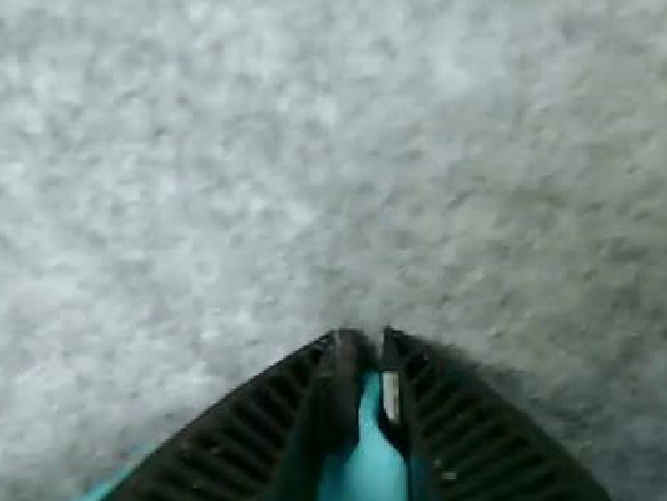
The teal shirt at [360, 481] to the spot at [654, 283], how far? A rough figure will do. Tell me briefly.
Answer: Somewhere around 54 millimeters.
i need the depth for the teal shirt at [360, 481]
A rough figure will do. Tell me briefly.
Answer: 115 millimeters.
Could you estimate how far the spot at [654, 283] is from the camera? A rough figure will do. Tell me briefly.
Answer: Around 114 millimeters.
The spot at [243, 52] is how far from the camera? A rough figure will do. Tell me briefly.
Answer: Somewhere near 105 millimeters.
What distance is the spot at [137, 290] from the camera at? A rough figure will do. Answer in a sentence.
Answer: I'd say 119 millimeters.
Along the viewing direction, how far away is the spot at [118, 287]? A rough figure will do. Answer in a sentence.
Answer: Its depth is about 119 millimeters.
